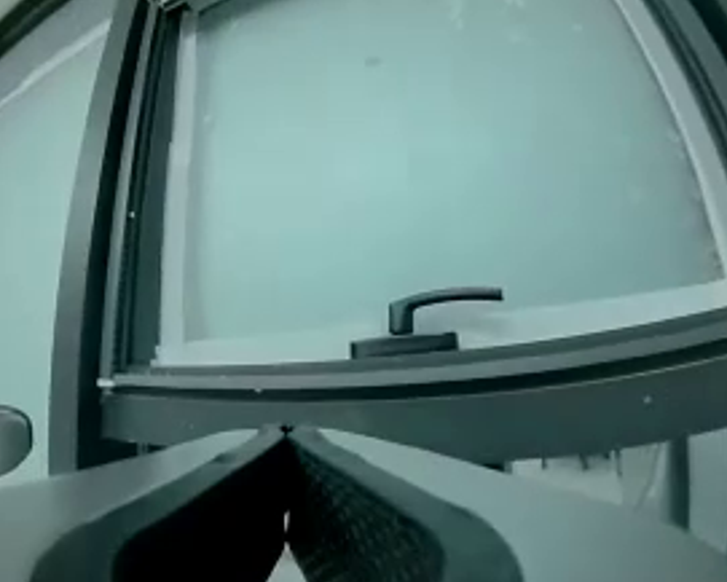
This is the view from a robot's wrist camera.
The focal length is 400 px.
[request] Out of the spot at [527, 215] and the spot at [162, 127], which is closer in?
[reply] spot at [527, 215]
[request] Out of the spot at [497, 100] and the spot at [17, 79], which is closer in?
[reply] spot at [497, 100]
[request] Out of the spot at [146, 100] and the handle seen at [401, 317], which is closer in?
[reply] handle seen at [401, 317]
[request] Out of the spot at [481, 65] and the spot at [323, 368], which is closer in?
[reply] spot at [323, 368]
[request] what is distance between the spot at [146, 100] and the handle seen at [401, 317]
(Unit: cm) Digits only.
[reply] 56.3
